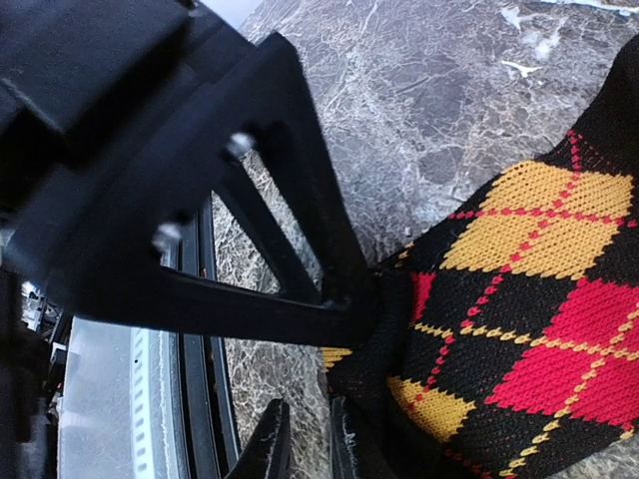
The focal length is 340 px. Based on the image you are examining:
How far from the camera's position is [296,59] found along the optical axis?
6.6 cm

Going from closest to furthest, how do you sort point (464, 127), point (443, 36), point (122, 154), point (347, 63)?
point (122, 154) < point (464, 127) < point (443, 36) < point (347, 63)

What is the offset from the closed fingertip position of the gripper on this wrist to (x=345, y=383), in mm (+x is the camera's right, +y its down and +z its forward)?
(9, -12, -5)

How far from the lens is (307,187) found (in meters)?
0.077

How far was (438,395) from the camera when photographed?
74mm

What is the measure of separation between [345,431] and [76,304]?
6.3 centimetres

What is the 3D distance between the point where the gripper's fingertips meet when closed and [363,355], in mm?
25

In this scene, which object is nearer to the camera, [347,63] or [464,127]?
[464,127]

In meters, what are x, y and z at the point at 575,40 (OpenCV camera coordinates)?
(0.097, -0.073, 0.084)

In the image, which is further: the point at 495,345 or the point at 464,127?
the point at 464,127

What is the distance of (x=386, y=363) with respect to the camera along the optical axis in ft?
0.286

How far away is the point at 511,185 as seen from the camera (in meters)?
0.077

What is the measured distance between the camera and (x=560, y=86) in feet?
0.281

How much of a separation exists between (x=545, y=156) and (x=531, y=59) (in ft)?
0.157

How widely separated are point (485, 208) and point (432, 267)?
21 mm

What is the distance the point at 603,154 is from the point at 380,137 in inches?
3.57

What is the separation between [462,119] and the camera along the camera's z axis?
112mm

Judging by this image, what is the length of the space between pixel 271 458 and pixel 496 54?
0.154 m

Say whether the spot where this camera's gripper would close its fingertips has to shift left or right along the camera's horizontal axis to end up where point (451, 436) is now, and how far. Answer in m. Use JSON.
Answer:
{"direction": "right", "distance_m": 0.034}

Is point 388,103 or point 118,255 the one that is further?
point 388,103

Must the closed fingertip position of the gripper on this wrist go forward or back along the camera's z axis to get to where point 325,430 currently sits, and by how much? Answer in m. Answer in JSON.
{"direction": "back", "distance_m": 0.020}

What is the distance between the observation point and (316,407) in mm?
93

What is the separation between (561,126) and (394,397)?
0.096 m

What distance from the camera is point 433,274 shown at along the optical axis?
0.087 m

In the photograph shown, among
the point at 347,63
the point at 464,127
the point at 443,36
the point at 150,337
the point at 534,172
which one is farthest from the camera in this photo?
the point at 150,337

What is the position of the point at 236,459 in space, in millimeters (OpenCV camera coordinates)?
(-32, 95, 124)

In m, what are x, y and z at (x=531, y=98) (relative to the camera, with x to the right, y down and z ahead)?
(0.076, -0.048, 0.093)
